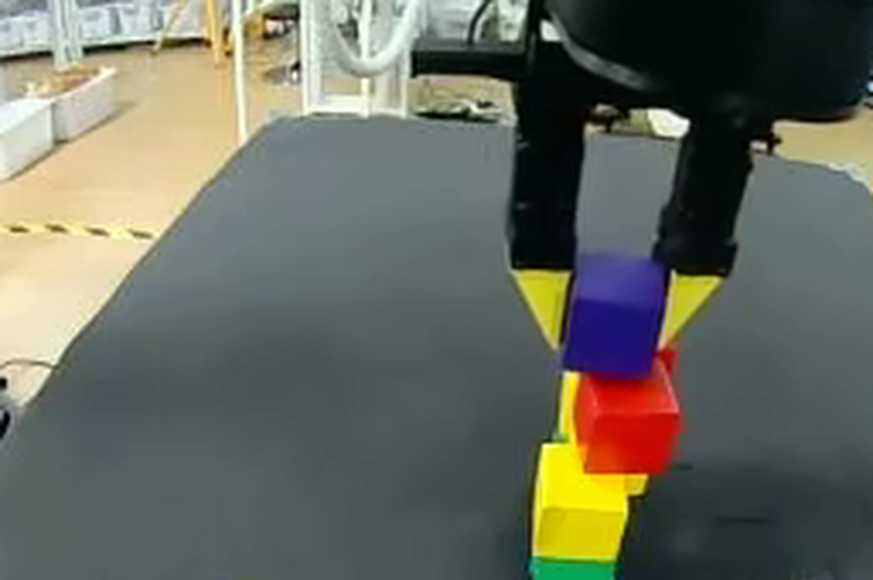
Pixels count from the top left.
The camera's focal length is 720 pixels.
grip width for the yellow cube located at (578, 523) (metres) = 0.031
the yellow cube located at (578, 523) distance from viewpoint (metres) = 0.247
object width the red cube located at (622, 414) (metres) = 0.034
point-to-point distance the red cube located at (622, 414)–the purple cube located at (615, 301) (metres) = 0.038
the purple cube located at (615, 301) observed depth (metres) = 0.227
